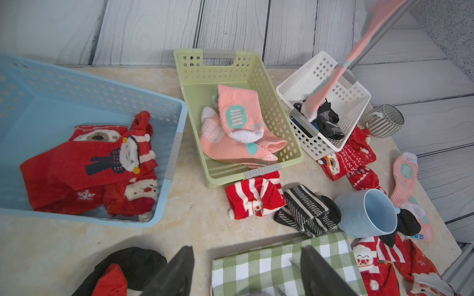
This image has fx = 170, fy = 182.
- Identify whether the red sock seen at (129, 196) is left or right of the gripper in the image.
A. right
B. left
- B. left
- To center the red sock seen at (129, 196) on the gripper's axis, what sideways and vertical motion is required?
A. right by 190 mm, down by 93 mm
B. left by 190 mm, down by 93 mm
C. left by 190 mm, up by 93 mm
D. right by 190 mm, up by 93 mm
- B. left by 190 mm, down by 93 mm
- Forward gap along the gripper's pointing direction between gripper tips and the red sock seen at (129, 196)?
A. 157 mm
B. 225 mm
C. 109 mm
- A. 157 mm
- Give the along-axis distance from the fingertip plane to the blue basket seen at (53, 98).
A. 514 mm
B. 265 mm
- B. 265 mm
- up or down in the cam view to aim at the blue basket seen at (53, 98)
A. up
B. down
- A. up
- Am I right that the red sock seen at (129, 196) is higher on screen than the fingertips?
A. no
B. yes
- B. yes
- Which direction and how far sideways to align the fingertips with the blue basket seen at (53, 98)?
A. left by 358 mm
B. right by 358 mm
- A. left by 358 mm
